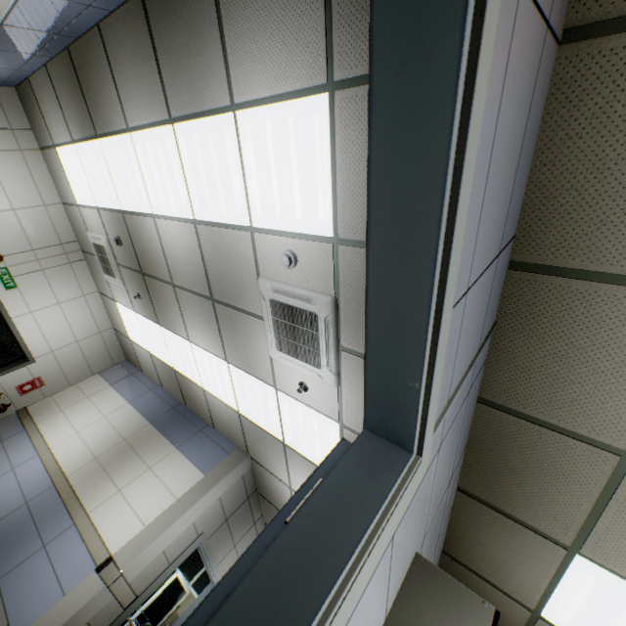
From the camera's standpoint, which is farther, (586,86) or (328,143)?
(328,143)

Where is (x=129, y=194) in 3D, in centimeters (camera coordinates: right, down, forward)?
(-259, -168, 442)

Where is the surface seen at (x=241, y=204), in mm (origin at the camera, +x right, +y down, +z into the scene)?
(-693, -1042, 3018)

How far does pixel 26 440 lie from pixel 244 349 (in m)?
5.46

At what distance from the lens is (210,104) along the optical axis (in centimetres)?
275

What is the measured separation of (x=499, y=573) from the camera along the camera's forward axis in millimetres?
2777

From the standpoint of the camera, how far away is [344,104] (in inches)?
79.0

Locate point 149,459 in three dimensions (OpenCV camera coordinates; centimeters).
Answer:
(-290, 258, 553)

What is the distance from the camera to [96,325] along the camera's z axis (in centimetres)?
762

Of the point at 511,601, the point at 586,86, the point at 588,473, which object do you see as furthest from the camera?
the point at 511,601

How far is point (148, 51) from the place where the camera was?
9.82 ft

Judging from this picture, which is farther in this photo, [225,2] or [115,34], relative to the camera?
[115,34]

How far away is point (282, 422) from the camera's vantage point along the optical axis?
4.22 m

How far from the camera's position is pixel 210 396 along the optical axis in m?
5.52

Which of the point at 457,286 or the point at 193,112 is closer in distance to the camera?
the point at 457,286

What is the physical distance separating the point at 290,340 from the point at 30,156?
6732mm

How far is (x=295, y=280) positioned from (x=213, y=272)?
1.38 m

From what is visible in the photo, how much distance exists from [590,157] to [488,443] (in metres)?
1.90

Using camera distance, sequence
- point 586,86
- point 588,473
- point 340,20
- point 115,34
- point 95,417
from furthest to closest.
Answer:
point 95,417
point 115,34
point 588,473
point 340,20
point 586,86

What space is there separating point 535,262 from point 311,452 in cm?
336

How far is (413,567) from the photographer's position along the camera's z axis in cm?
168

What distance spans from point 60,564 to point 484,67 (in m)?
6.38

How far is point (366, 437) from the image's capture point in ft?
3.90
